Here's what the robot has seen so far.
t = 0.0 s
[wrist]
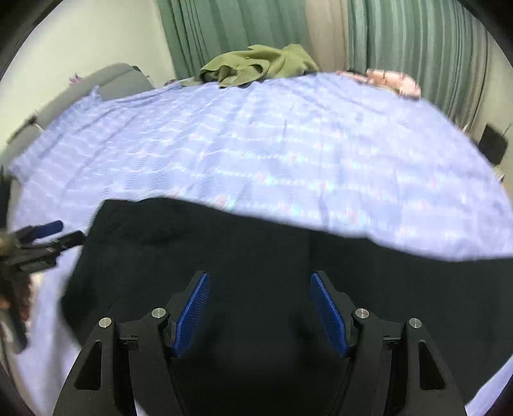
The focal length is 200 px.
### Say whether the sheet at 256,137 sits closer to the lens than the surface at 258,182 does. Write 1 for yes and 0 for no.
0

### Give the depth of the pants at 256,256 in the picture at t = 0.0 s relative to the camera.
The camera is 19.4 centimeters from the pants at 256,256 in the picture at t = 0.0 s.

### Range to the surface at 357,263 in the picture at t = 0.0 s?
About 17.9 centimeters.

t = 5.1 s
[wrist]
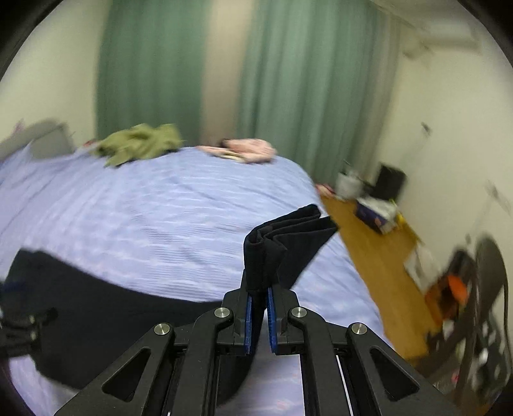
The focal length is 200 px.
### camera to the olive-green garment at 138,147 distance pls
Roughly 88.3 centimeters.

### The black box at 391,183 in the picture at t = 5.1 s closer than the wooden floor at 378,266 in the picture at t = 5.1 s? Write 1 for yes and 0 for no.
0

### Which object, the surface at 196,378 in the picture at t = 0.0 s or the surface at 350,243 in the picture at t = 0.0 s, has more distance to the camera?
Looks like the surface at 350,243 in the picture at t = 0.0 s.

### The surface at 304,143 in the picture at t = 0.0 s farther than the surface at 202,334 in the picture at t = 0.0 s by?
The surface at 304,143 in the picture at t = 0.0 s is farther by 17.1 centimeters.

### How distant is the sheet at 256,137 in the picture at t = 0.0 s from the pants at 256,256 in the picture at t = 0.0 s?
Roughly 24.2 centimeters in a straight line.

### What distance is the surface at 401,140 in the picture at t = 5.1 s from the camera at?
165.9 centimeters from the camera.

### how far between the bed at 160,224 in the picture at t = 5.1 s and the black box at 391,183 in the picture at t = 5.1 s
That's roughly 210.8 centimeters.

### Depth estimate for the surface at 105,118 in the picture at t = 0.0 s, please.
Estimated at 58.0 centimeters.

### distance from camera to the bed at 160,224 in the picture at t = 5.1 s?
Somewhere near 49.6 centimeters.

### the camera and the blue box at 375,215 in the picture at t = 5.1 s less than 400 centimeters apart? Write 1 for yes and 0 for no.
1

